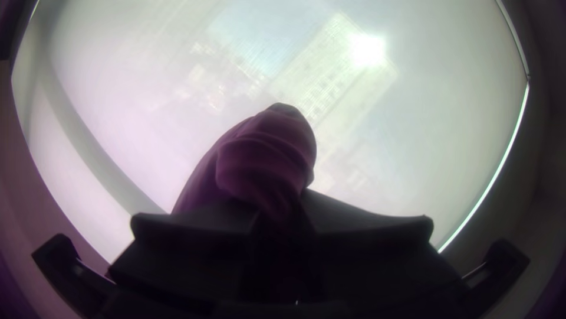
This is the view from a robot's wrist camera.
What's the z-distance of pixel (x=327, y=147) from the camera?
A: 54.7 cm B: 91.2 cm C: 19.7 cm D: 32.8 cm
=> D
How far into the scene is pixel (x=203, y=93), counting from the camera?
A: 6.4 cm B: 30.1 cm C: 10.7 cm D: 17.9 cm
=> B
Now determine: pixel (x=436, y=186) or pixel (x=345, y=12), which is farther from the camera?
A: pixel (x=436, y=186) B: pixel (x=345, y=12)
=> A
Estimate depth: pixel (x=393, y=54).
A: 30.4 cm B: 92.0 cm C: 160.1 cm D: 52.8 cm
=> A
What's the depth to pixel (x=371, y=114)?
A: 22.0 cm B: 46.9 cm C: 32.1 cm D: 15.1 cm
=> C
From this vantage point, how far off is pixel (x=428, y=179)?
A: 223.5 cm B: 120.8 cm C: 65.3 cm D: 35.3 cm
=> D
